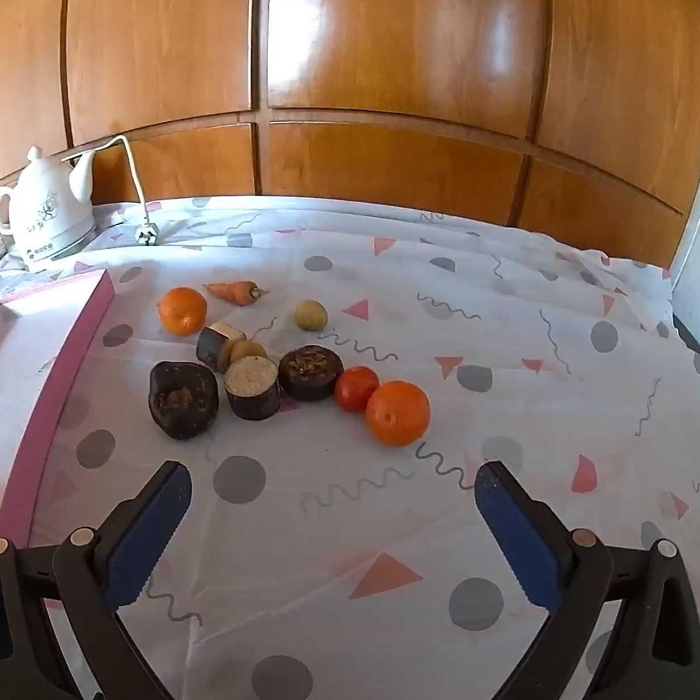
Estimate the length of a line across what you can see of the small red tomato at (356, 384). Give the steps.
Actual size ~ 3.1 cm
Edges: (342, 409), (367, 367)
Apparent size = sqrt((367 - 342)**2 + (409 - 367)**2) = 49 px
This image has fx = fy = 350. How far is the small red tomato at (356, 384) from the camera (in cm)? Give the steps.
Depth = focal length * actual size / apparent size = 350 * 3.1 / 49 = 22.1 cm
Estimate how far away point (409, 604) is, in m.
0.133
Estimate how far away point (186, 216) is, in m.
0.466
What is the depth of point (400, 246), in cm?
35.9
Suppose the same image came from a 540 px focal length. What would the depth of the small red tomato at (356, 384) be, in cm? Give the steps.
Depth = focal length * actual size / apparent size = 540 * 3.1 / 49 = 34.2 cm
